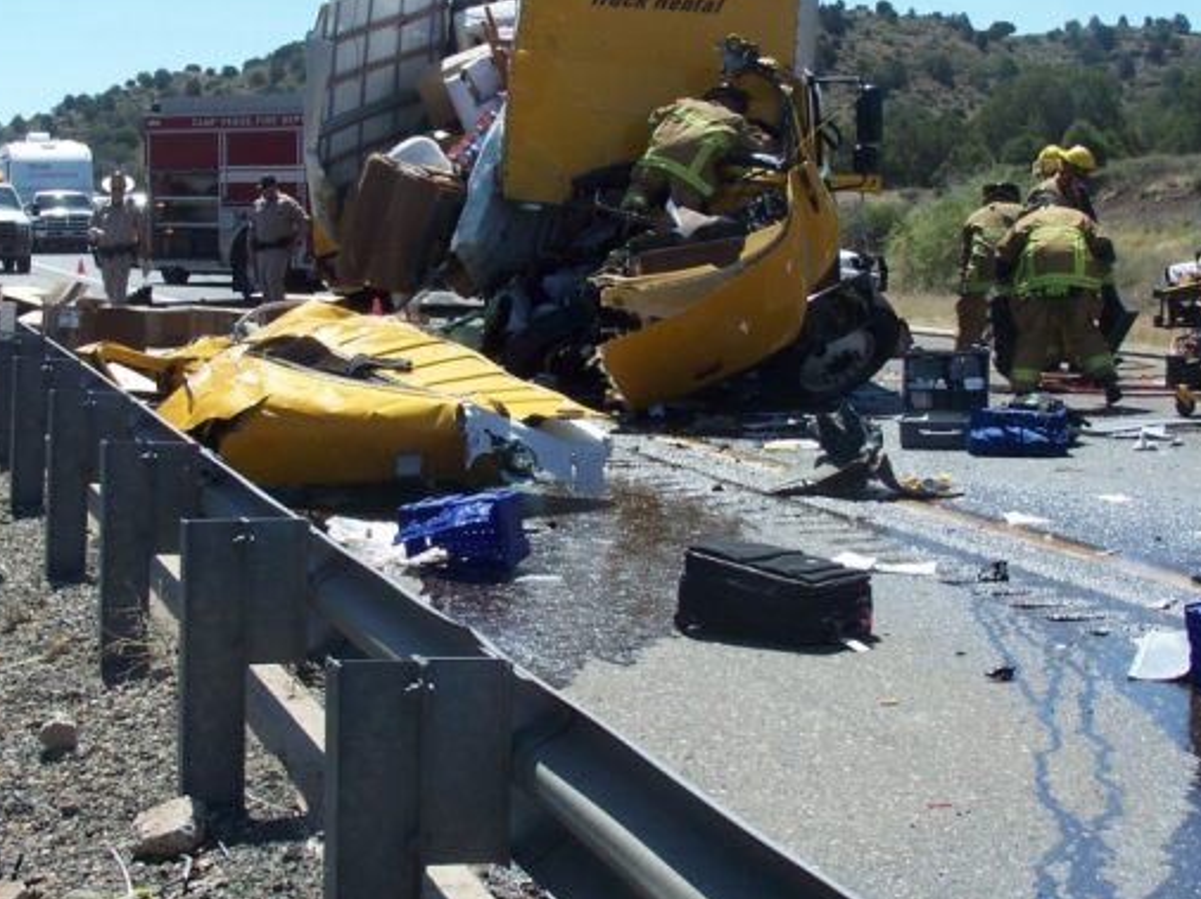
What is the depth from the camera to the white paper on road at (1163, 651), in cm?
615.2
